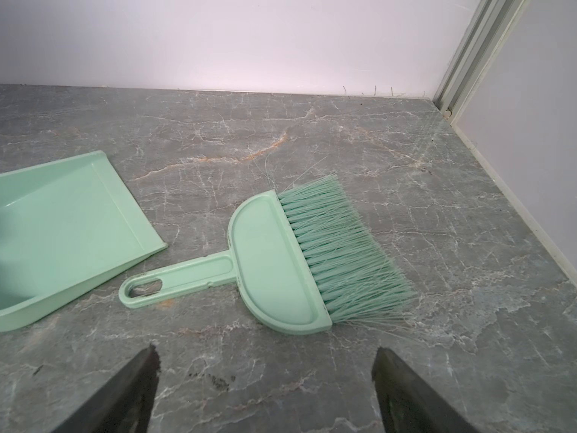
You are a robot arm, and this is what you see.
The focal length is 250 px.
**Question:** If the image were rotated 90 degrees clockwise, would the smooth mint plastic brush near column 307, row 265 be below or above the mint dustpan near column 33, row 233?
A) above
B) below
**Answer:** B

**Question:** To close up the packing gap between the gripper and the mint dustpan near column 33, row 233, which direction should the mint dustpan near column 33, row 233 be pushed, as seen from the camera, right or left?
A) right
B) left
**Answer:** A

